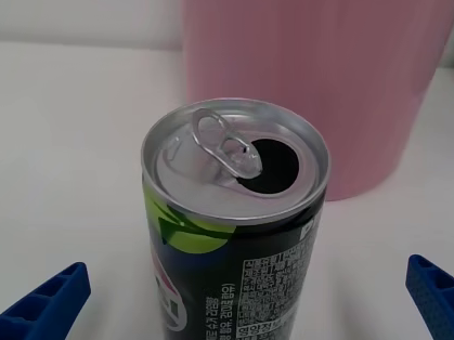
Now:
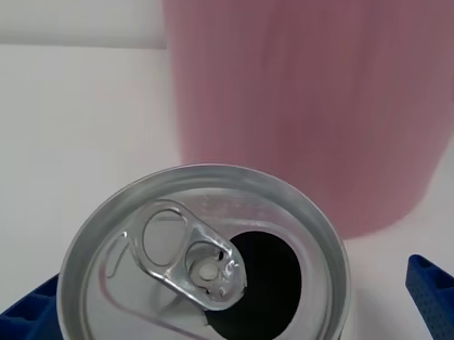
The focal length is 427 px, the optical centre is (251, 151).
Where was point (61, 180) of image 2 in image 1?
[89, 153]
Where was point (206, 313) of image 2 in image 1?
[237, 178]
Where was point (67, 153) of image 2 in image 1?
[93, 132]
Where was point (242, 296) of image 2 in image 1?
[259, 174]
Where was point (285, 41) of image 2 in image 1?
[284, 31]
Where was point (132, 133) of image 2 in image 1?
[148, 118]
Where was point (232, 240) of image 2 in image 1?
[252, 143]
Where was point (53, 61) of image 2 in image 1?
[75, 58]
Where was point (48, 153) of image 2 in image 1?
[76, 131]
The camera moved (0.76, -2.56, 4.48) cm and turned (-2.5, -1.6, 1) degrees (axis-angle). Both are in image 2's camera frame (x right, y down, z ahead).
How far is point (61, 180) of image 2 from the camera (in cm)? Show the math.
Same point in image 1: (89, 153)
Lens distortion: small
Without the rotation = (89, 153) rotated by (2.5, 1.6, -1) degrees = (102, 137)
Disparity in y = 137 - 180 = -43 px
Pixels from centre = 137 - 151 = -14 px
Depth = (focal length * move down - pixels from centre * move ahead) / disparity = (427 * (-2.56) - (-14) * 4.48) / (-43) = (-1093.12 - (-62.72)) / (-43) = -1030.4 / (-43) = 24.0 cm
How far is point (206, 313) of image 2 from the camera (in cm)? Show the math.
Same point in image 1: (237, 178)
Lens distortion: small
Without the rotation = (237, 178) rotated by (2.5, 1.6, -1) degrees = (249, 159)
Disparity in y = 159 - 313 = -154 px
Pixels from centre = 159 - 151 = 8 px
Depth = (focal length * move down - pixels from centre * move ahead) / disparity = (427 * (-2.56) - 8 * 4.48) / (-154) = (-1093.12 - 35.84) / (-154) = -1128.96 / (-154) = 7.3 cm
